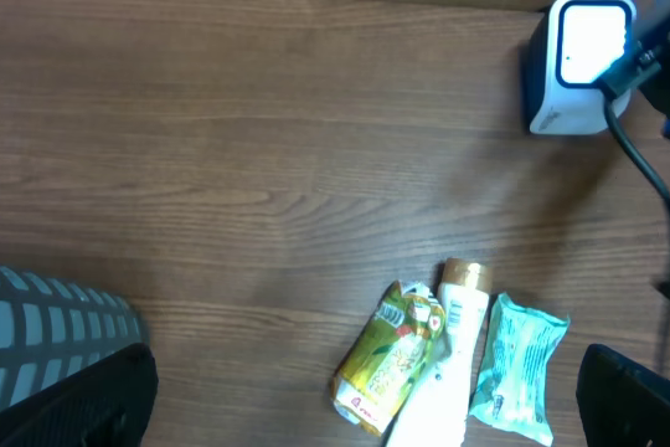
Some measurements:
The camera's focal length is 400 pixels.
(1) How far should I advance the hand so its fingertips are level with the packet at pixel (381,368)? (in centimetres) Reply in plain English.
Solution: 19.7 cm along the approach axis.
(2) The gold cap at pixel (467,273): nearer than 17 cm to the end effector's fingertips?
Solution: No
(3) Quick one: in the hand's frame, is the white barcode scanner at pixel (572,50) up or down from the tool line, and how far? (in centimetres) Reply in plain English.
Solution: Move the gripper 5.3 cm up.
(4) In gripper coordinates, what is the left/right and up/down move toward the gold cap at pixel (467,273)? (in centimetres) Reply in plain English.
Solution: Go 9.9 cm right and 13.4 cm down.
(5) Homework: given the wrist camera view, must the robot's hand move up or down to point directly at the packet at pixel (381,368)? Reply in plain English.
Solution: Down, as the camera sees it.
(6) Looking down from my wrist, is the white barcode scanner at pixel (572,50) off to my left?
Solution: No
